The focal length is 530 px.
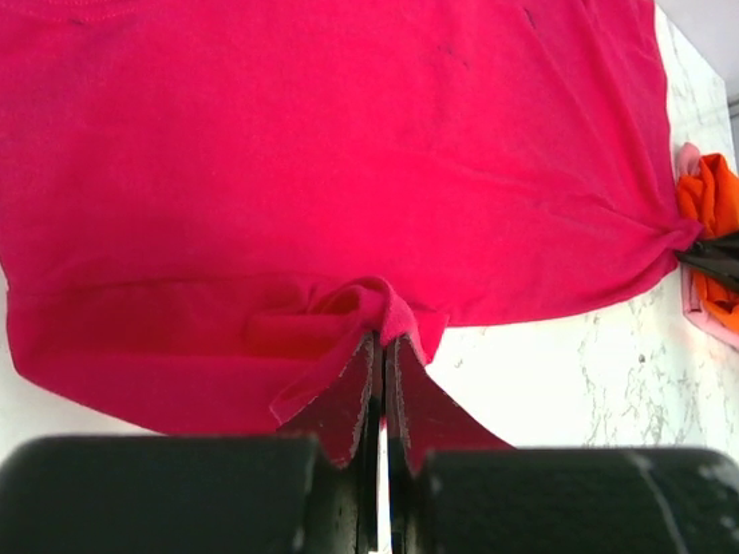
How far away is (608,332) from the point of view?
0.44 metres

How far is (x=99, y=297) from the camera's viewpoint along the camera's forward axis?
205 millimetres

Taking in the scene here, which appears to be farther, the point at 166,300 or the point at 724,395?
the point at 724,395

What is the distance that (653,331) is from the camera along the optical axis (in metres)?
0.49

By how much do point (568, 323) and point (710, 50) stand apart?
59.7 centimetres

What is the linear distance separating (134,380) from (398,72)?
0.23 metres

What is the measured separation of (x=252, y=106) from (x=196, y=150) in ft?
0.13

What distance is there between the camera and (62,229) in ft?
0.66

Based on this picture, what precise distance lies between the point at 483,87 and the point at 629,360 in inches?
10.56

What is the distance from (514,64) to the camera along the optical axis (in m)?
0.40

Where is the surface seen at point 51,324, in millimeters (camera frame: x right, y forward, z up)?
(-114, 191, -17)

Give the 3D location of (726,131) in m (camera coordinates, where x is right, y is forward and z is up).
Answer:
(0.531, 0.752, 0.216)

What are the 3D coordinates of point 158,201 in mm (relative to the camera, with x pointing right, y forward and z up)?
(-90, 226, 32)

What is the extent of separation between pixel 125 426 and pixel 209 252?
0.08m

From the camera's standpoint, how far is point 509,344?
1.160ft

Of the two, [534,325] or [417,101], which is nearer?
[417,101]

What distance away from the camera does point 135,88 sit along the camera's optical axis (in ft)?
0.75

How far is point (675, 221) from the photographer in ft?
1.72

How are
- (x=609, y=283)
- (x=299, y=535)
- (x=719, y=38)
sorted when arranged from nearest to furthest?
(x=299, y=535) < (x=609, y=283) < (x=719, y=38)

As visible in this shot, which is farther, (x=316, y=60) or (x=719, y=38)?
(x=719, y=38)

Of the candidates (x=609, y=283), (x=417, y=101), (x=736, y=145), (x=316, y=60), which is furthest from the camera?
(x=736, y=145)

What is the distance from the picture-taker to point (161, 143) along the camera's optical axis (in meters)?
0.23

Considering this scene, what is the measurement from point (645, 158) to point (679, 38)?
339 millimetres
